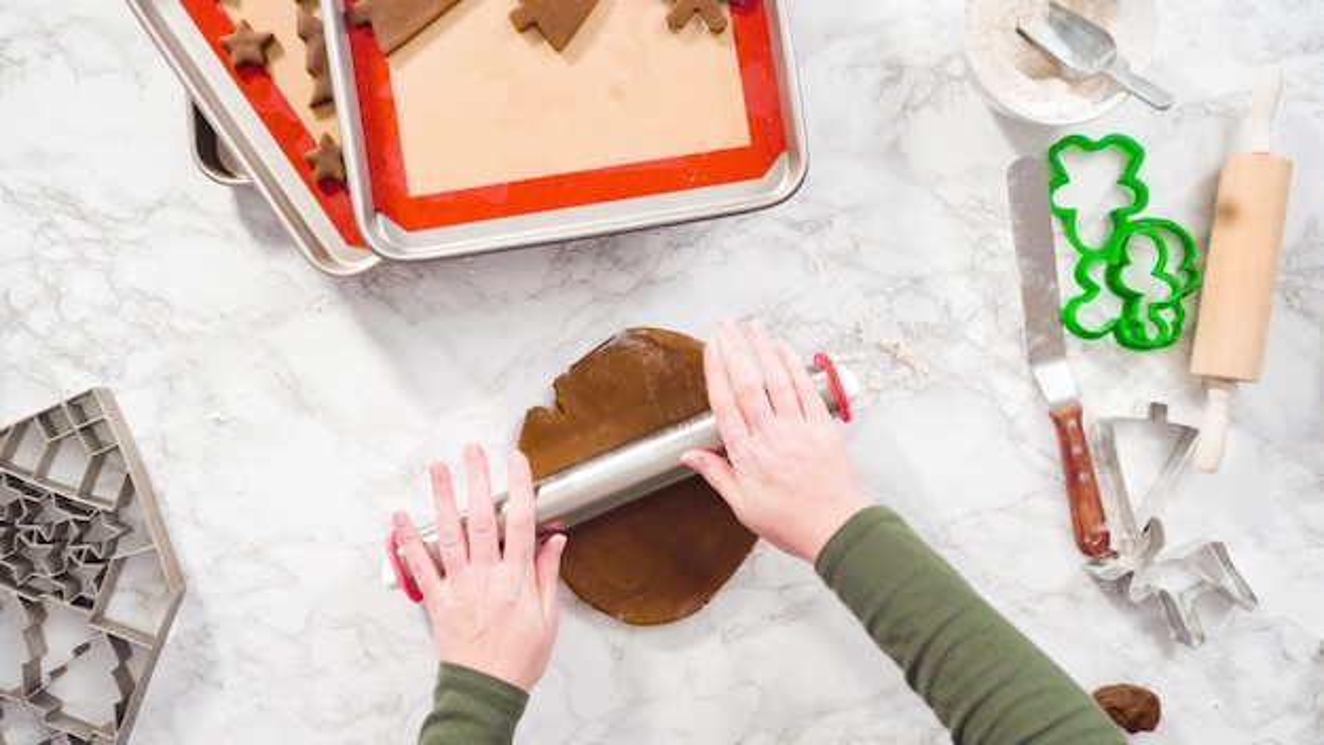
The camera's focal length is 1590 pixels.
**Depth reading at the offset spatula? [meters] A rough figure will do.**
Somewhere near 1.2 m.

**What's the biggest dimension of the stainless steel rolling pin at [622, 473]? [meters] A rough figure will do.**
0.4 m end to end.

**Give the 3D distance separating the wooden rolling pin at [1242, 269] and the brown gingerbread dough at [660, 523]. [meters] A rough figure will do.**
Approximately 0.5 m.

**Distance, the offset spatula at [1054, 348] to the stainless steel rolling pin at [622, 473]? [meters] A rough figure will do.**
They're about 0.4 m apart.

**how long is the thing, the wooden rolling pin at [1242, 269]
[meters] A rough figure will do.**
close to 0.3 m

